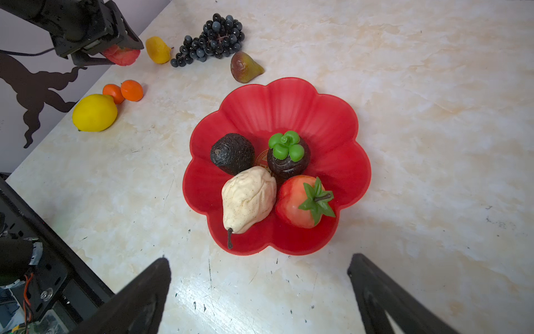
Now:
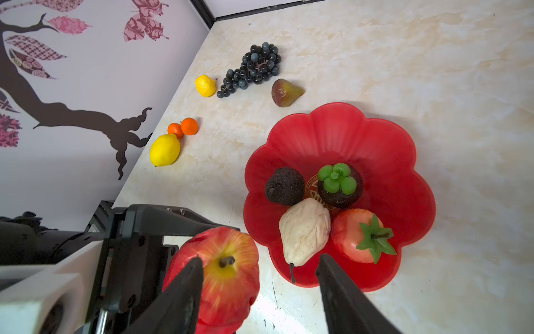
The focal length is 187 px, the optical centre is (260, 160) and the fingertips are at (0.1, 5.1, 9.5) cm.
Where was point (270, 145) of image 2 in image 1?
[222, 113]
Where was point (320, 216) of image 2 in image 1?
[266, 182]
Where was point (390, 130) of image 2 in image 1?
[338, 106]
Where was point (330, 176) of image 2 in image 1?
[280, 141]
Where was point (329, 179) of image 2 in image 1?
[279, 145]
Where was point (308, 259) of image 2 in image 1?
[250, 225]
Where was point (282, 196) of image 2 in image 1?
[228, 159]
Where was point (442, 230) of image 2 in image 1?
[374, 201]
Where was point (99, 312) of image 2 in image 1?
out of view
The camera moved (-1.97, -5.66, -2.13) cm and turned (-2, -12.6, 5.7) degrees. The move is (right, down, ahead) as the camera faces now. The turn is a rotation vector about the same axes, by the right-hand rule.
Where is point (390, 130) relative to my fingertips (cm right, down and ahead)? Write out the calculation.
In image 1: (338, 106)
Lens distortion: small
Without the rotation = (338, 106) rotated by (2, 12.6, -5.7) degrees = (386, 81)
Parallax in y = 81 − 130 = -49 px
Pixels from centre = 81 − 160 = -79 px
Depth = (focal length × move down − pixels from centre × move ahead) / parallax = (187 × (-5.66) − (-79) × (-2.13)) / (-49) = (-1058.42 − 168.27) / (-49) = -1226.69 / (-49) = 25.0 cm
Right of the camera ≈ 17.4 cm
Down from the camera ≈ -3.7 cm
Offset = (right, down, depth) − fingertips = (17.4, -3.7, 25.0) − (0.1, 5.1, 9.5) = (17.3, -8.8, 15.5) cm
Would the fingertips close on that exact spot? no
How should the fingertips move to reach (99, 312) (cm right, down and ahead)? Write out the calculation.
In image 1: out of view, so can't triangulate
Depth by eye ≈ 13.8 cm
Right of the camera ≈ -11.9 cm
Down from the camera ≈ 10.5 cm
Offset = (right, down, depth) − fingertips = (-11.9, 10.5, 13.8) − (0.1, 5.1, 9.5) = (-12.0, 5.4, 4.3) cm
Would the fingertips close on that exact spot? no
